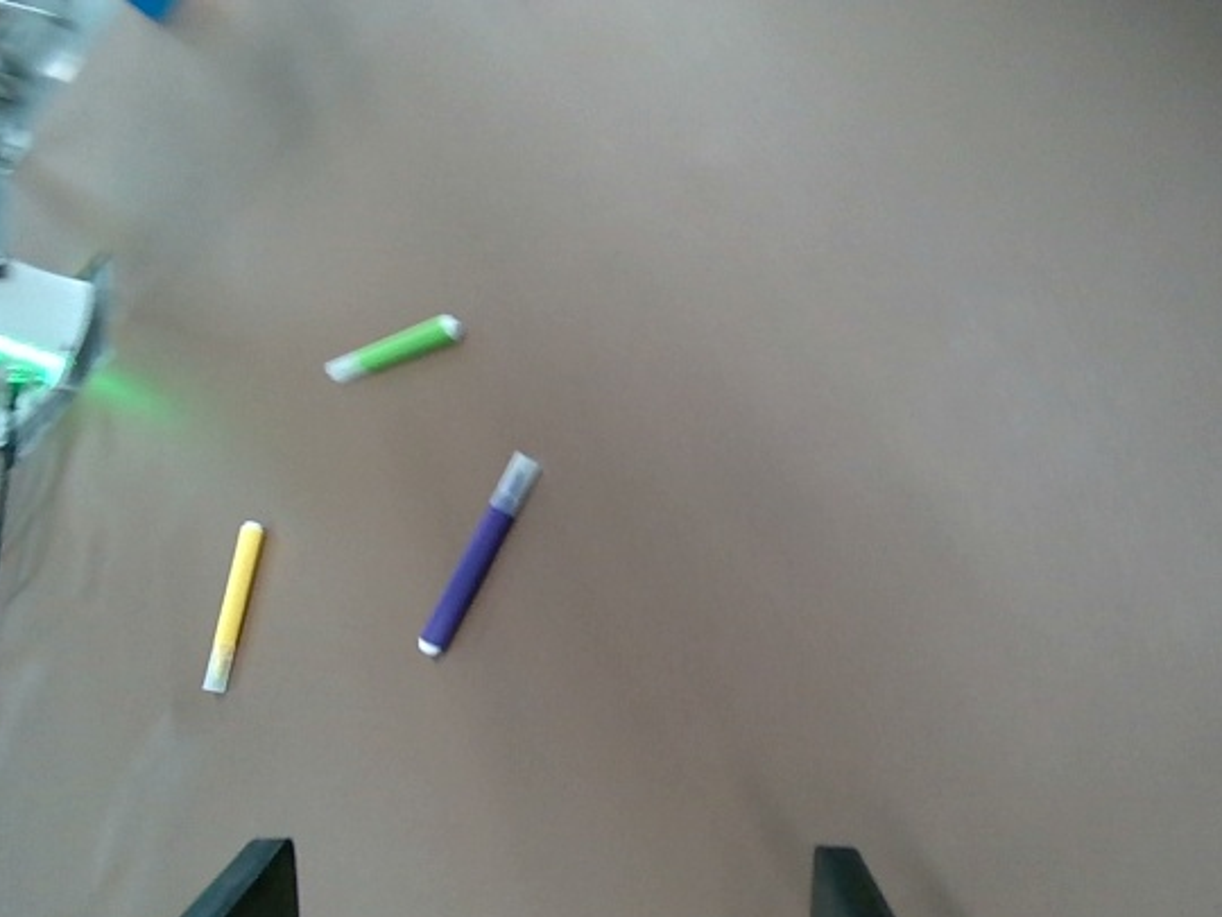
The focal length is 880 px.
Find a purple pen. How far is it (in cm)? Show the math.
Position in the image: (521, 469)
Opposite edges: (426, 654), (530, 458)
Apparent size = √((530 - 426)² + (654 - 458)²) = 222 px
Actual size ≈ 13.3 cm
Depth = focal length · actual size / apparent size = 880 · 13.3 / 222 = 52.7 cm
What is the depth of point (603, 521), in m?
0.488
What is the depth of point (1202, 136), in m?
0.362
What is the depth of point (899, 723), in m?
0.364
